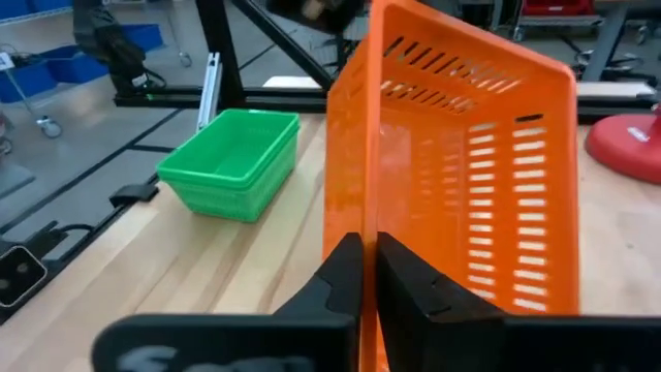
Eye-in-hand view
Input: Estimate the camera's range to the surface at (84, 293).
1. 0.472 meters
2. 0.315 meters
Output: 2
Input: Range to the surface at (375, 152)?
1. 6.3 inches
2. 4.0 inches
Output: 2
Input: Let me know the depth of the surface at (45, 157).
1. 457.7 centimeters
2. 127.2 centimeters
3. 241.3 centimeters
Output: 3
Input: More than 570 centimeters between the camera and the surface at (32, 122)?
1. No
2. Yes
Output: 1
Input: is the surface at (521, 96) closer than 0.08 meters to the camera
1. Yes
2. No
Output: 2
